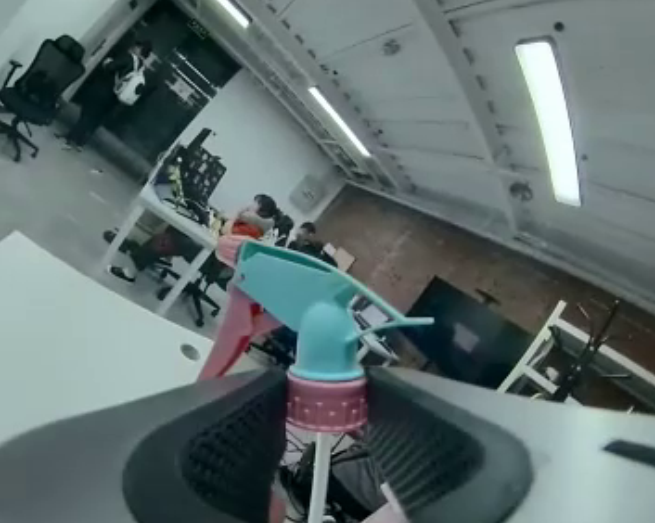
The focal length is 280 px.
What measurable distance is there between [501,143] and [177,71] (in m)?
4.934

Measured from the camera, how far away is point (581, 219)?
2.266m

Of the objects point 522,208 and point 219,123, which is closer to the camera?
point 522,208

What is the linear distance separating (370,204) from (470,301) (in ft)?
8.914

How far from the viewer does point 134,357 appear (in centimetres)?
53.2

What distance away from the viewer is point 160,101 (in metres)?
3.862

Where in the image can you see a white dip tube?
(318, 501)

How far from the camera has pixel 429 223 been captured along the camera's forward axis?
413.9cm

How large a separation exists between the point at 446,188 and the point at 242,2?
149.98 inches

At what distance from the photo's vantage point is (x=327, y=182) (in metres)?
5.071

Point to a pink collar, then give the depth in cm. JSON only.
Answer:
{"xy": [327, 403], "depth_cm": 9.6}

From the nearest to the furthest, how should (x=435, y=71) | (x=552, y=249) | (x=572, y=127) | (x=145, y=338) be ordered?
(x=145, y=338) < (x=572, y=127) < (x=435, y=71) < (x=552, y=249)

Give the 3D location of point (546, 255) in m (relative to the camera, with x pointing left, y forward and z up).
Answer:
(-2.482, 2.731, 0.026)

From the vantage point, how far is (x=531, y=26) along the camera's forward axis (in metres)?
1.161

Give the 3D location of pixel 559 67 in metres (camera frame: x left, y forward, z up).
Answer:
(-1.213, 1.000, 0.966)

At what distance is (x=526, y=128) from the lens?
1.948 metres

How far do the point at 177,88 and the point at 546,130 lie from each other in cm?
513.5

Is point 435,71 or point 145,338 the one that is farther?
point 435,71

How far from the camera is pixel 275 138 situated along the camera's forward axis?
4.620 m
